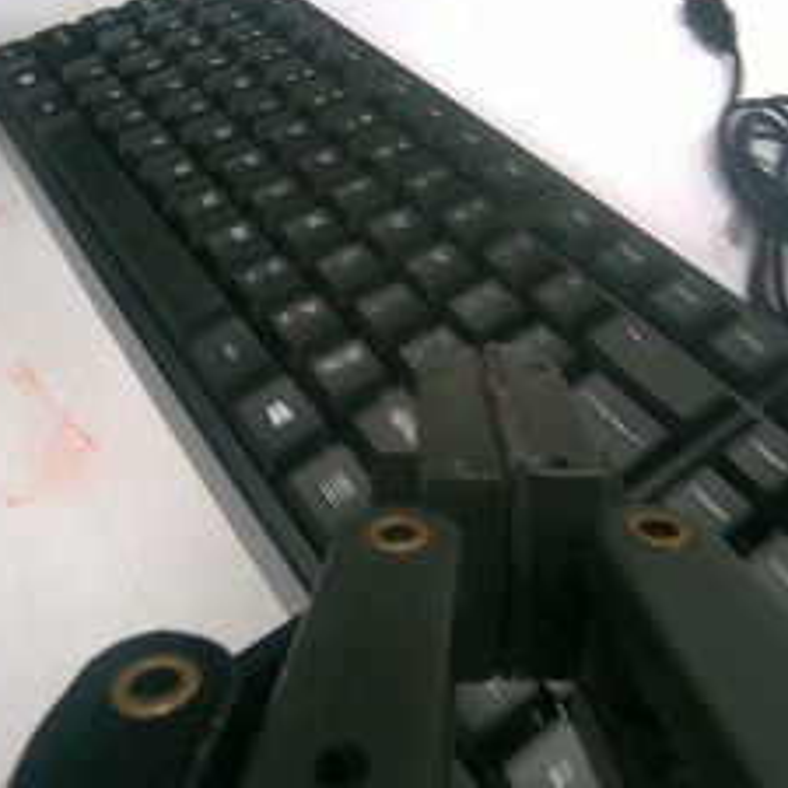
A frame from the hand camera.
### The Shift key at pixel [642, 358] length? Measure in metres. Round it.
I make the Shift key at pixel [642, 358] about 0.03 m.

